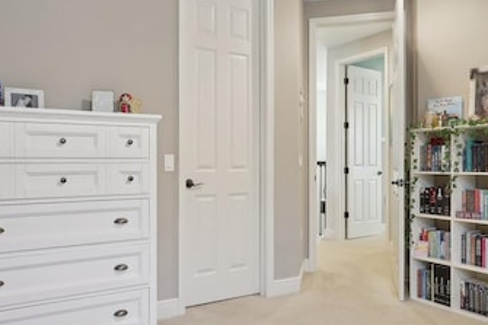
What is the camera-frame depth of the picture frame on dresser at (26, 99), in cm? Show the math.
Edges: (4, 96), (44, 99)
Actual size parallel to the image plane ≈ 22.7 cm
Size in pixels = √((44 − 4)² + (99 − 96)²) = 40 px
Focal length ≈ 440 px
Distance = focal length × actual size ÷ size in pixels = 440 × 22.7 ÷ 40 = 249.7 cm
